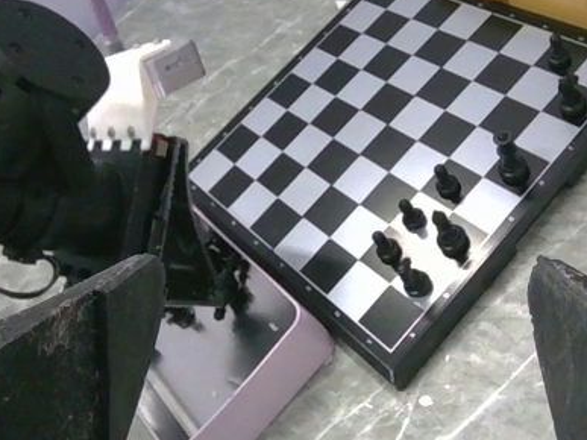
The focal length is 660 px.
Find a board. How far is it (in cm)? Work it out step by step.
Pixel: (417, 76)
Endpoints: (286, 289), (517, 11)
Size in pixels = √((517 − 286)² + (289 − 11)²) = 361 px
Real size ≈ 27.6 cm
Depth = focal length × real size ÷ size in pixels = 660 × 27.6 ÷ 361 = 50.5 cm
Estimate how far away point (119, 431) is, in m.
0.125
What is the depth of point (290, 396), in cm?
41.8
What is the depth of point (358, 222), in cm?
45.9
